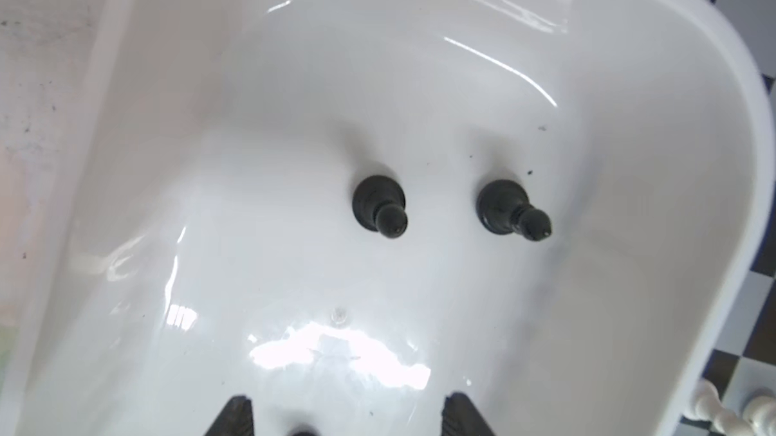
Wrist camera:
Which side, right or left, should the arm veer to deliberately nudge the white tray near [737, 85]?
Right.
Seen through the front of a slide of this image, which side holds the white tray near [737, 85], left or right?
Right.
